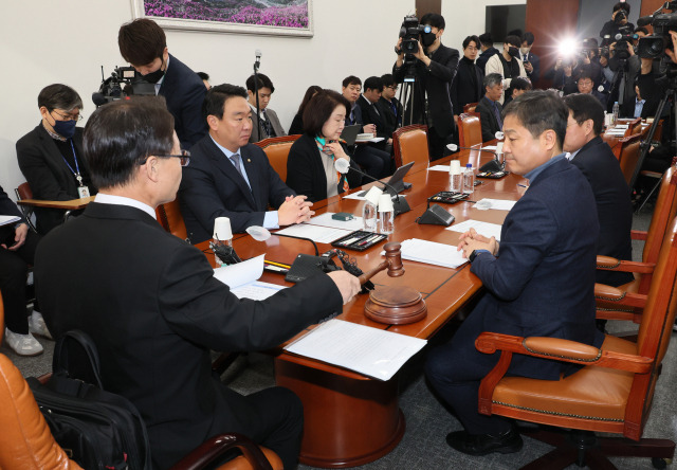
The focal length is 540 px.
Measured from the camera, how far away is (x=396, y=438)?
2.08 meters

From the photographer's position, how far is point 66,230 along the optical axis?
3.97ft

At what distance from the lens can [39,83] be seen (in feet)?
12.2

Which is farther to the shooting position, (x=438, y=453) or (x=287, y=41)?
(x=287, y=41)

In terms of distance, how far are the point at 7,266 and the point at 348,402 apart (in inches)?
86.0

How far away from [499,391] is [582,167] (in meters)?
1.39

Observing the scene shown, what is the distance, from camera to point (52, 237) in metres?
1.23

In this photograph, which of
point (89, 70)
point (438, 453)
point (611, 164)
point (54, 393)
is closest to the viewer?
point (54, 393)

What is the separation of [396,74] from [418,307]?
15.6 ft

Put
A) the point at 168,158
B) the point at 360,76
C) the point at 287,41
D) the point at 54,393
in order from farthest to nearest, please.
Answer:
the point at 360,76
the point at 287,41
the point at 168,158
the point at 54,393

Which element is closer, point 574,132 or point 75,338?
point 75,338

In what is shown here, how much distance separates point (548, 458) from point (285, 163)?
85.6 inches

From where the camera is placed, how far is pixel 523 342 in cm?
154

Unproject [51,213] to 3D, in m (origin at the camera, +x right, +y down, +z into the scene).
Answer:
(-1.82, -0.14, 3.44)

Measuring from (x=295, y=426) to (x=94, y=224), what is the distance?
31.3 inches

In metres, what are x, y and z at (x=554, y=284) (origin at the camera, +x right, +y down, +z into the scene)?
(0.67, 0.15, 1.68)

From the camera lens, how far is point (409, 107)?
5.98 m

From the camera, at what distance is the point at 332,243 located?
2.12 meters

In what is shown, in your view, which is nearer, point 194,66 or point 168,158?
point 168,158

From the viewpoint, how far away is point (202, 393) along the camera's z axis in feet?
4.10

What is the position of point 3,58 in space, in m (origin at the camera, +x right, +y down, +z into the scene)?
(-2.16, -1.14, 3.50)

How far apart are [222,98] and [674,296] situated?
1.96 metres

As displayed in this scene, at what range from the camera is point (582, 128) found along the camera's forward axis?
9.01ft
